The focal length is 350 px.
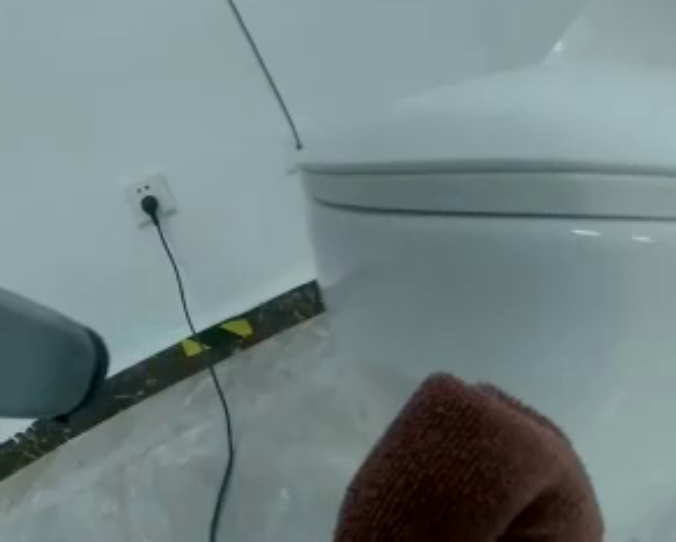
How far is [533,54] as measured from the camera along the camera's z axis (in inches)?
31.30

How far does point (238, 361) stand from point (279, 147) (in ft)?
1.644

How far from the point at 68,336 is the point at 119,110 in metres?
0.767

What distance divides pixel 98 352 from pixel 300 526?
1.489ft

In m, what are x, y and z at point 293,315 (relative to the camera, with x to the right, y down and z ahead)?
(-0.114, 0.110, 0.899)

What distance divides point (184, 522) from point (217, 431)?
0.632 feet

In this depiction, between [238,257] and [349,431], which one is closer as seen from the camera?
[349,431]

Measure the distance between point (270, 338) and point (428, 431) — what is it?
843mm

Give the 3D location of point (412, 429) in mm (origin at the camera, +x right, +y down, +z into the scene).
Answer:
(17, 36, 74)

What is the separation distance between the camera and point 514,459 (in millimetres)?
60

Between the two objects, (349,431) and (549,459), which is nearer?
(549,459)

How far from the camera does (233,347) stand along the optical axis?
0.855 meters

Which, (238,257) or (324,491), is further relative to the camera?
(238,257)

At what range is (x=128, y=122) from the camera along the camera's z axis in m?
0.678

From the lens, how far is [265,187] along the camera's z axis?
0.819 meters

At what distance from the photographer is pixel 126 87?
2.153 ft

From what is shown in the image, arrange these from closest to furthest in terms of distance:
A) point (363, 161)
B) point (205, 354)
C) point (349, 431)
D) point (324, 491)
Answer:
point (363, 161)
point (324, 491)
point (349, 431)
point (205, 354)

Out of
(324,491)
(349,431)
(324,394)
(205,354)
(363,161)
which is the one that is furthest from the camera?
(205,354)

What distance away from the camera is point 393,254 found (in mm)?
143

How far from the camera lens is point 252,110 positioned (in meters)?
0.767

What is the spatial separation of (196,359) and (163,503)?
373 millimetres

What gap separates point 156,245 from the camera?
75.7 cm

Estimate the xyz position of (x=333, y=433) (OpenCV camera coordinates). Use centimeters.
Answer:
(-1.3, 26.8, 54.3)
